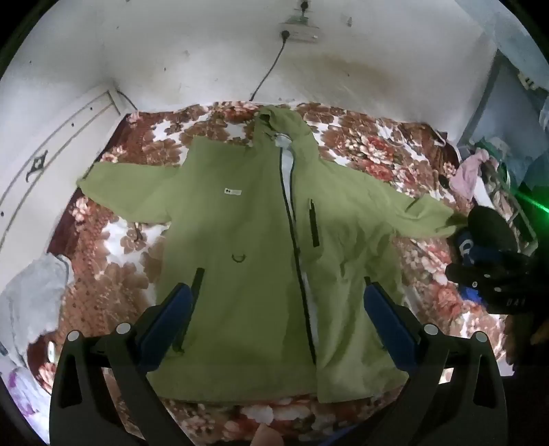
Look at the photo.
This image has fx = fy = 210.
> What is the direct line distance between the spot at (219, 400) and the spot at (285, 261)? I need it in cm. Number only.
33.4
> Depth reading at the spot at (285, 261)? I need it in cm. Number only.
48.1
> So how far is the spot at (428, 93) from the spot at (371, 195)? I need it in cm. Number only.
82.4
> For this image, determine the depth of the spot at (428, 93). I need it in cm. Number only.
76.6
> Tell me the distance between the camera and the spot at (219, 400). I need it in cm. Number only.
26.5
> Compared with the spot at (212, 353), is the spot at (235, 295) farther from the camera? Write 1 for yes and 0 for no.
1
> Does the spot at (412, 211) lie beyond 97 cm of the camera? Write 1 for yes and 0 for no.
0
> Less than 45 cm between the lens and the spot at (371, 195)? Write 1 for yes and 0 for no.
0
